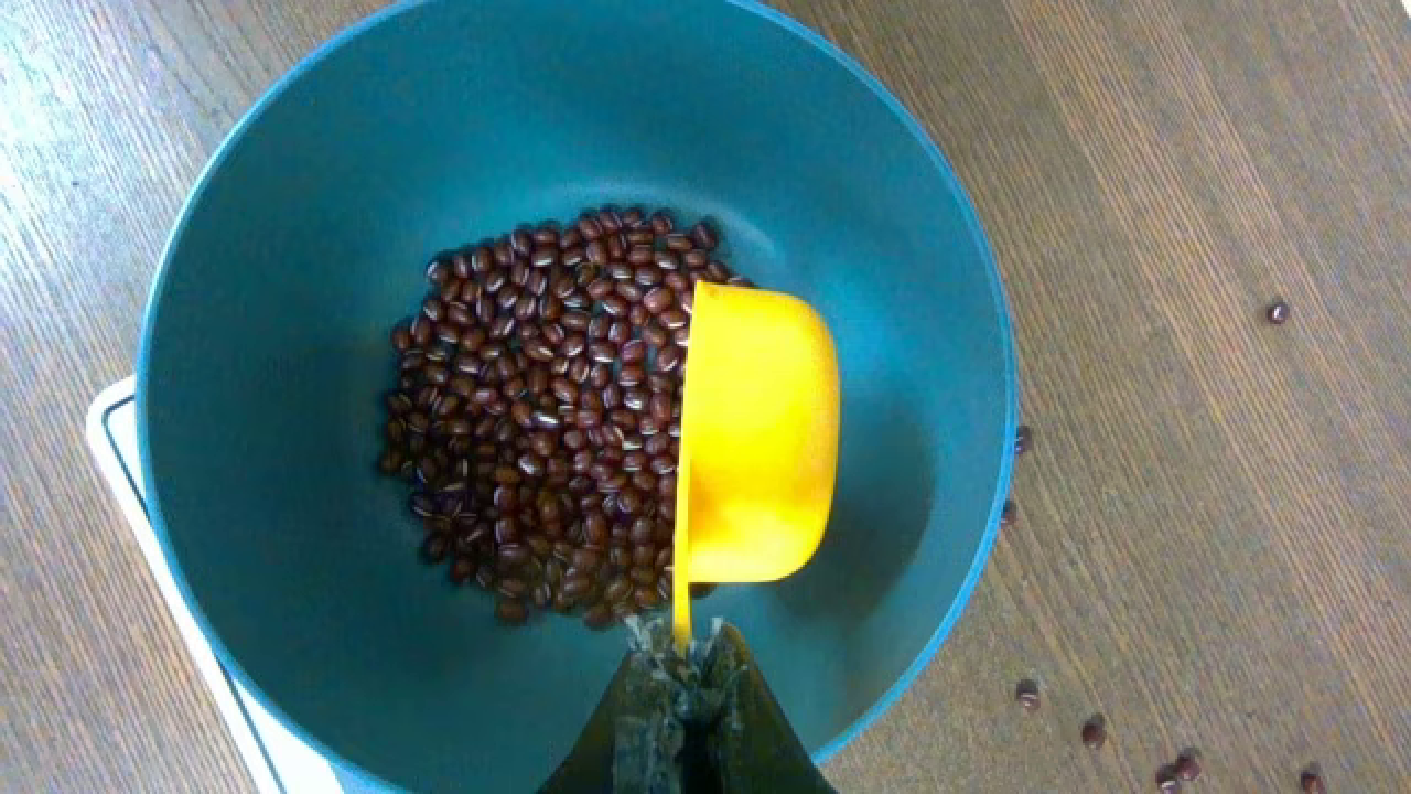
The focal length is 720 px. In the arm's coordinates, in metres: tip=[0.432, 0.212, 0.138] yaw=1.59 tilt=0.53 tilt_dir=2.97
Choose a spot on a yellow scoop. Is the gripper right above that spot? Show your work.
Yellow scoop: pixel (757, 464)
Going straight down, the gripper lands at: (658, 558)
Gap right in the image ≈ 0.013 m
Gap up in the image ≈ 0.026 m
Image right, in the arm's axes = (cos(yaw), sin(yaw)) = (cos(1.59), sin(1.59)) = (-0.019, 1.000)
Image up, in the arm's axes = (-sin(yaw), cos(yaw)) = (-1.000, -0.019)
Move = gap right × image right + gap up × image up = 0.013 × (-0.019, 1.000) + 0.026 × (-1.000, -0.019) = (-0.026, 0.013) m
Goal = tip + move = (0.432, 0.212) + (-0.026, 0.013) = (0.406, 0.225) m
Length of the move = √((-0.026)² + 0.013²) = 0.029 m
Lined up (within 0.02 m)? 0.029 ≥ 0.02, so no
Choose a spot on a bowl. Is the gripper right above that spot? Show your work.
Bowl: pixel (488, 113)
Going straight down, the gripper lands at: (658, 558)
Gap right in the image ≈ -0.044 m
Gap up in the image ≈ 0.109 m
Image right, in the arm's axes = (cos(yaw), sin(yaw)) = (cos(1.59), sin(1.59)) = (-0.019, 1.000)
Image up, in the arm's axes = (-sin(yaw), cos(yaw)) = (-1.000, -0.019)
Move = gap right × image right + gap up × image up = -0.044 × (-0.019, 1.000) + 0.109 × (-1.000, -0.019) = (-0.108, -0.046) m
Goal = tip + move = (0.432, 0.212) + (-0.108, -0.046) = (0.324, 0.166) m
Length of the move = √((-0.108)² + (-0.046)²) = 0.117 m
Lined up (within 0.02 m)? 0.117 ≥ 0.02, so no
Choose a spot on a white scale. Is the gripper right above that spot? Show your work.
White scale: pixel (111, 428)
Going straight down, the gripper lands at: (658, 558)
Gap right in the image ≈ -0.162 m
Gap up in the image ≈ 0.034 m
Image right, in the arm's axes = (cos(yaw), sin(yaw)) = (cos(1.59), sin(1.59)) = (-0.019, 1.000)
Image up, in the arm's axes = (-sin(yaw), cos(yaw)) = (-1.000, -0.019)
Move = gap right × image right + gap up × image up = -0.162 × (-0.019, 1.000) + 0.034 × (-1.000, -0.019) = (-0.031, -0.163) m
Goal = tip + move = (0.432, 0.212) + (-0.031, -0.163) = (0.401, 0.049) m
Length of the move = √((-0.031)² + (-0.163)²) = 0.166 m
Lined up (within 0.02 m)? 0.166 ≥ 0.02, so no
